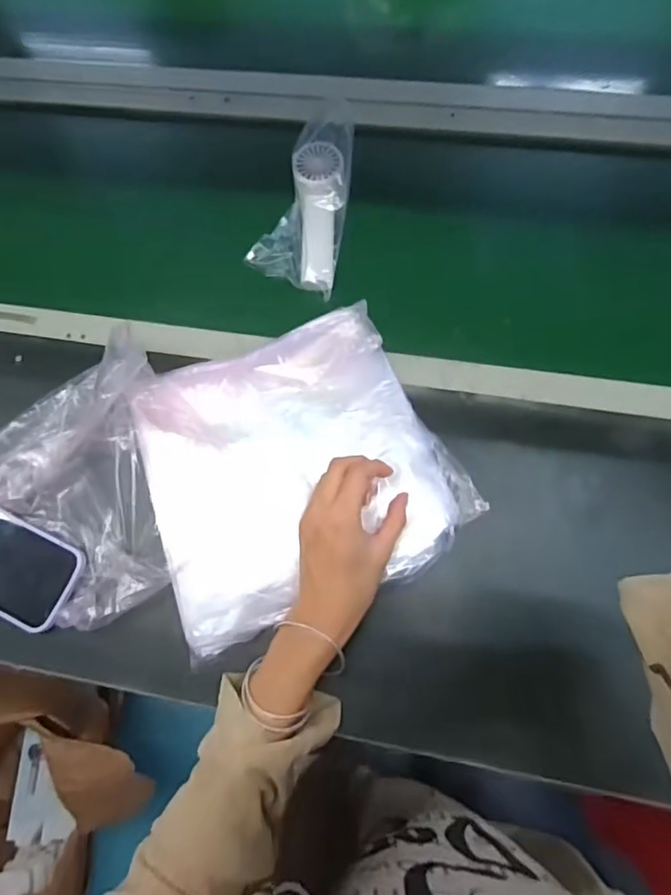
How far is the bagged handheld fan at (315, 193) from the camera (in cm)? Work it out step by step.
Edge pixels: (350, 121), (281, 279)
True span ≈ 18.7 cm
Apparent span = √((350 - 281)² + (279 - 121)²) = 172 px
Focal length ≈ 550 px
Distance from the camera = focal length · true span / apparent span = 550 · 18.7 / 172 = 59.8 cm
